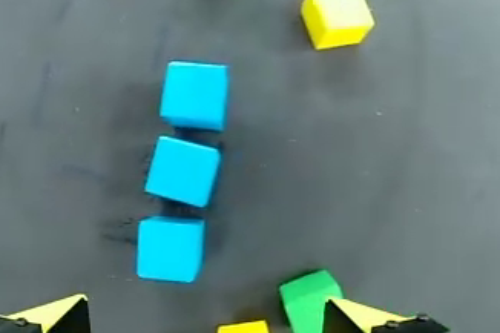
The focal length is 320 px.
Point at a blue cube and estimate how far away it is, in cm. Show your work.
Pixel: (195, 88)
Edge pixels: (162, 91), (226, 98)
Size in pixels = √((226 - 162)² + (98 - 91)²) = 64 px
Actual size ≈ 3.3 cm
Depth = focal length × actual size / size in pixels = 320 × 3.3 / 64 = 16.5 cm
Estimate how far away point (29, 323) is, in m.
0.072
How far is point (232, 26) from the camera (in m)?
0.188
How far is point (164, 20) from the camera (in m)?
0.193
